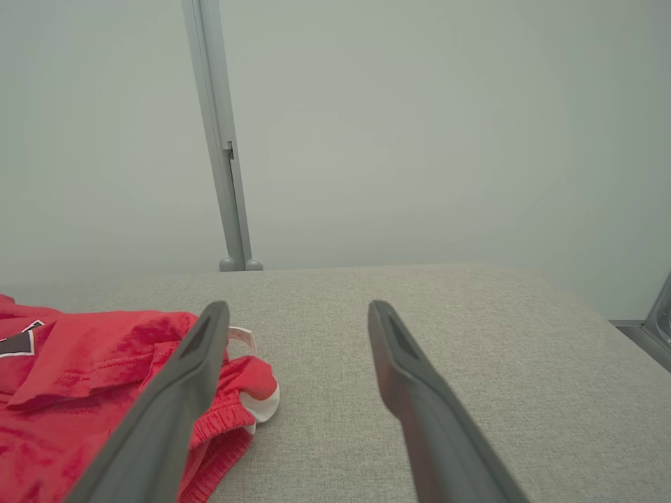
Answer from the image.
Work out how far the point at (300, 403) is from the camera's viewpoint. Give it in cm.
27.0
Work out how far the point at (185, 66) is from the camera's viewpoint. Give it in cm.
62.7
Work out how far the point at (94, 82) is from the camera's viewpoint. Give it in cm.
62.1
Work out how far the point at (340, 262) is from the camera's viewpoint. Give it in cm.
80.7
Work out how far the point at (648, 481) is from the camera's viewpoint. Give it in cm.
22.9
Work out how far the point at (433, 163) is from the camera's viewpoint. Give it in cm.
72.1
